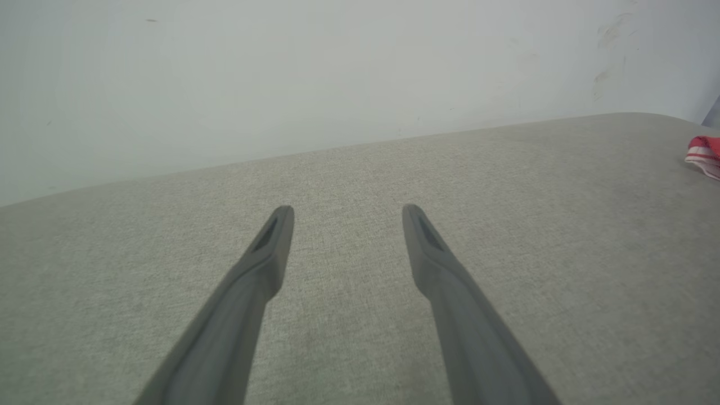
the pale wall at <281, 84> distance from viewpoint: 46cm
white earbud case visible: NO
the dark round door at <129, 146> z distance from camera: not found
